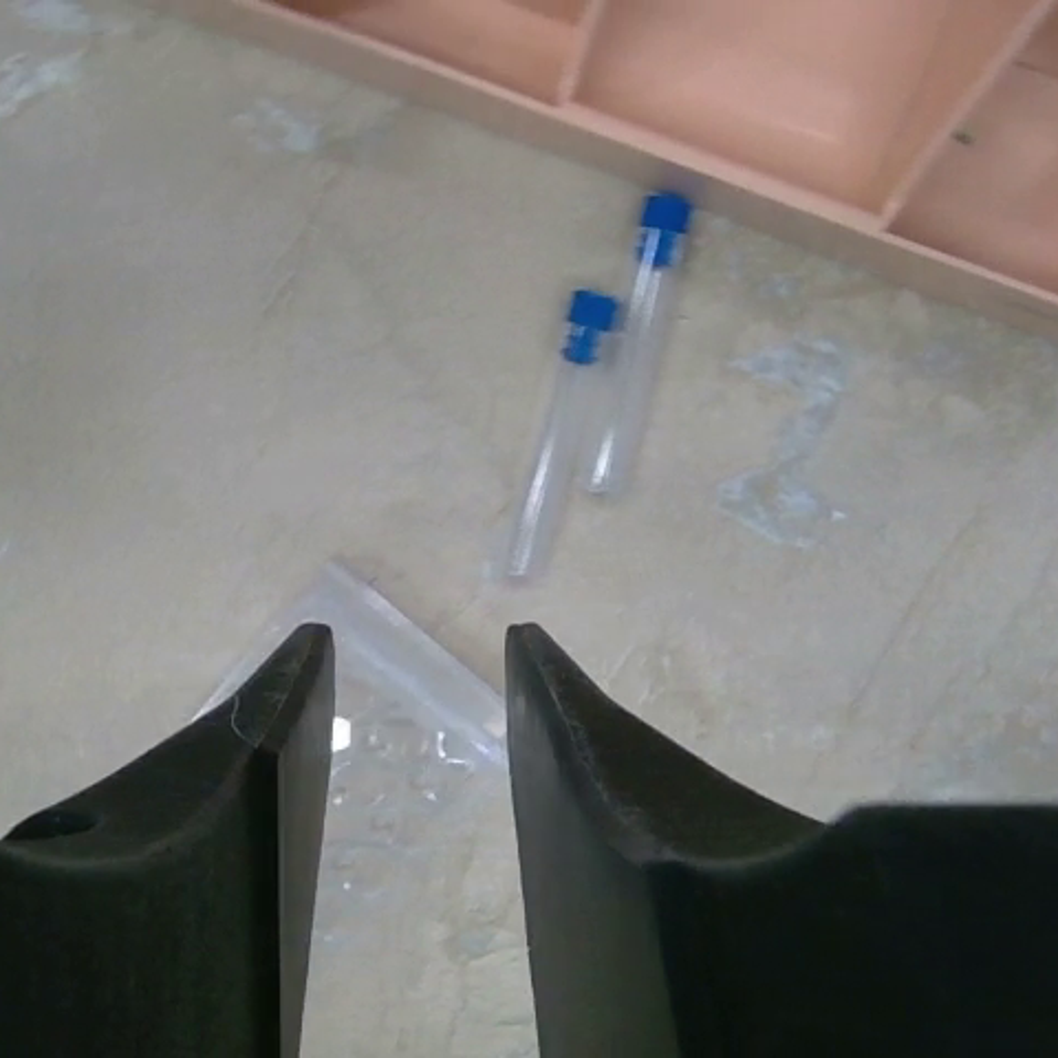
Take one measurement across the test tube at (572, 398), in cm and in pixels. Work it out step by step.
Physical size ~ 8.3 cm
Edges: (525, 578), (600, 294)
Size in the image = sqrt((600 - 525)**2 + (578 - 294)**2) = 294 px
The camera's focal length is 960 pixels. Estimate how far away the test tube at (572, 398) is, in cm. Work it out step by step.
Distance = focal length * physical size / size in the image = 960 * 8.3 / 294 = 27.1 cm
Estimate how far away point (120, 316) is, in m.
0.279
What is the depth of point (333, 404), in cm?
28.0
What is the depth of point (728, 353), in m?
0.268
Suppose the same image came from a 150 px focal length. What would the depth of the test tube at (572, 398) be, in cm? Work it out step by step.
Distance = focal length * physical size / size in the image = 150 * 8.3 / 294 = 4.2 cm
